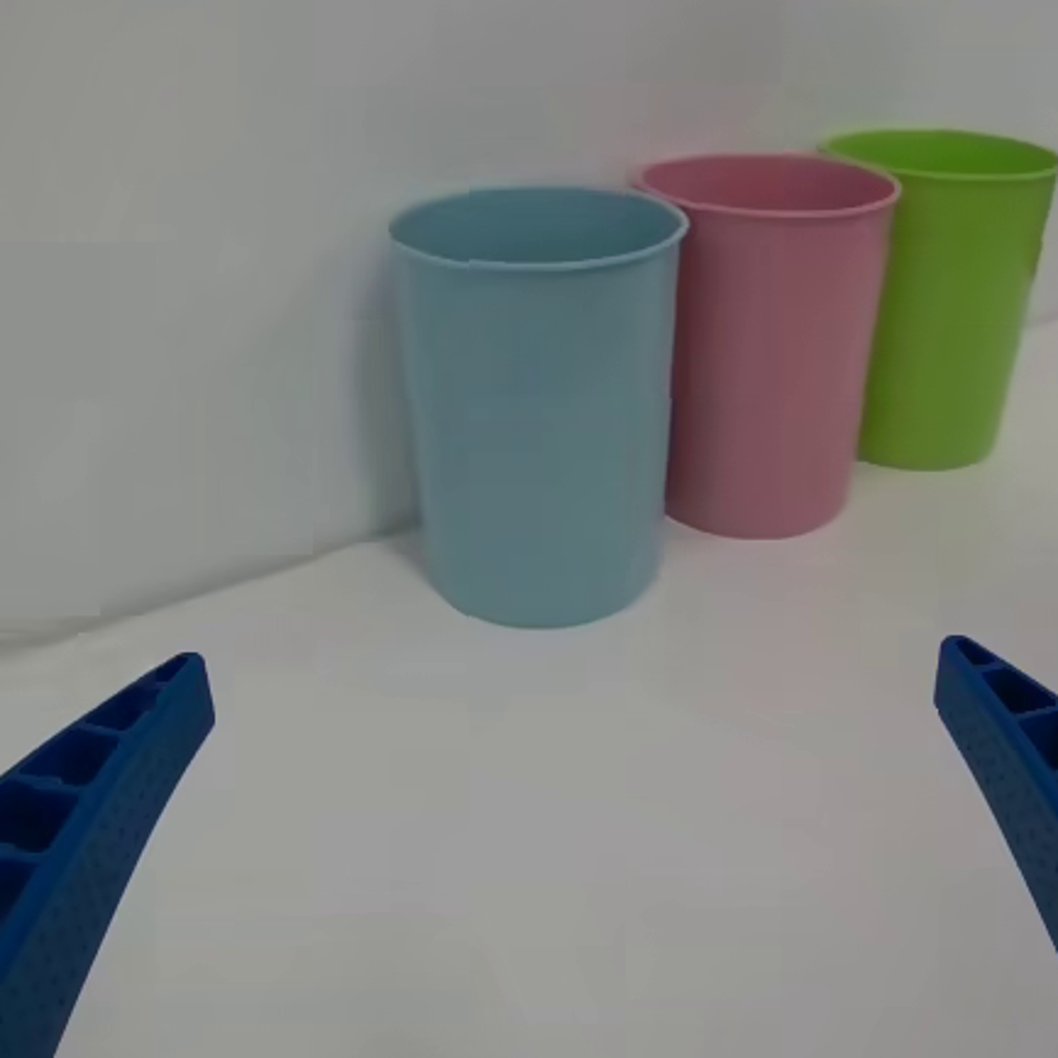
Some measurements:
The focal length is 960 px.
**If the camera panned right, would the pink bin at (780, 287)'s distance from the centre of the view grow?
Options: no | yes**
no

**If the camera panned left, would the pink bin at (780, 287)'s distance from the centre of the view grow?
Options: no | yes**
yes

